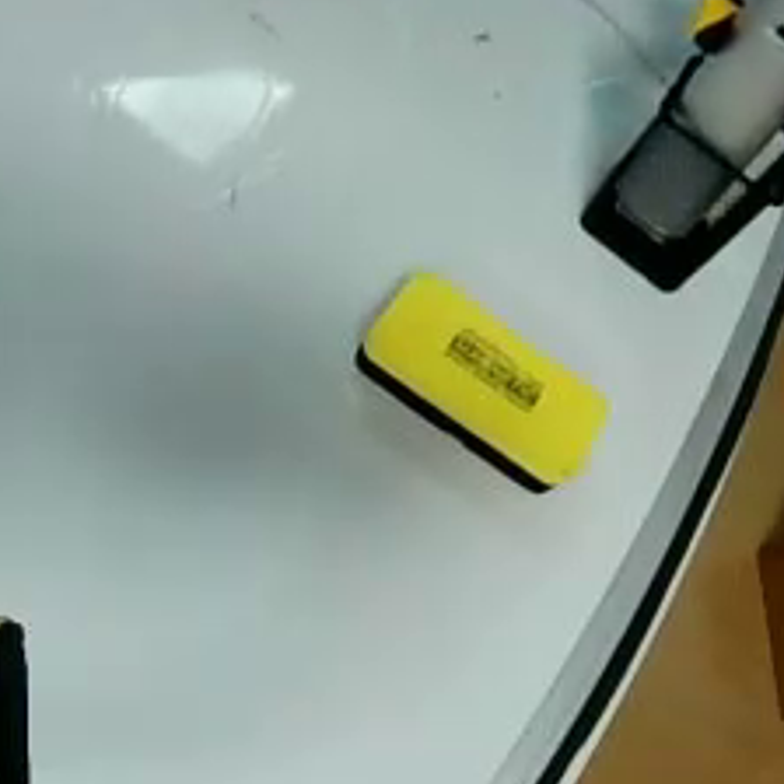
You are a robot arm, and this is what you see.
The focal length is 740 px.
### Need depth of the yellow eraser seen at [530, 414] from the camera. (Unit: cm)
31.8 centimetres

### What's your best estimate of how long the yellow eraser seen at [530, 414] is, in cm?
10.9 centimetres

